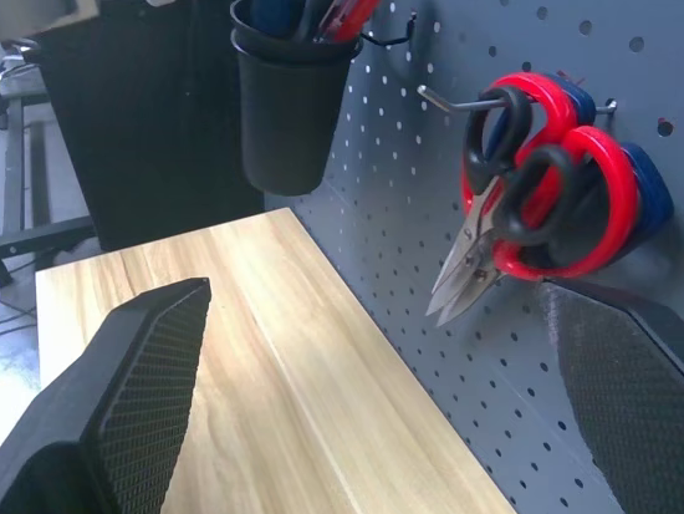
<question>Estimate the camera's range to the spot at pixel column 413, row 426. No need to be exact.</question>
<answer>393 millimetres</answer>
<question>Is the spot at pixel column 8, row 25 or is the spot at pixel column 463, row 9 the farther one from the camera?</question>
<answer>The spot at pixel column 463, row 9</answer>
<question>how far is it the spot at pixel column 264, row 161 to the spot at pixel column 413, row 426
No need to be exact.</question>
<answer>235 millimetres</answer>
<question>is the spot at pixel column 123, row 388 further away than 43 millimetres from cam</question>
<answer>Yes</answer>
